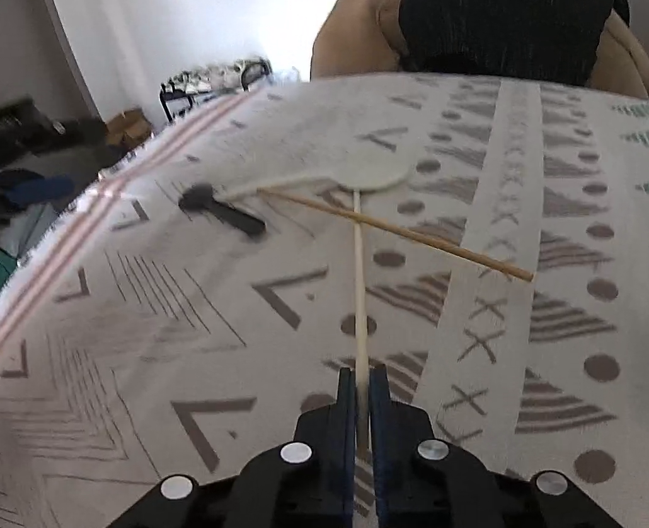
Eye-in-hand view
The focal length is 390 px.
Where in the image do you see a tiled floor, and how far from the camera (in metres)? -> I can't answer that: there isn't a tiled floor in the photo.
Report the depth value at the surface at (597, 422). Report lengths in metres. Answer in a sentence. -> The surface at (597, 422) sits about 0.121 m away.
Guess how far the surface at (480, 281) is from the lens. Report lengths in metres. Tell me briefly. -> 0.189 m.
Find the white spoon and give the pixel. -> (357, 176)
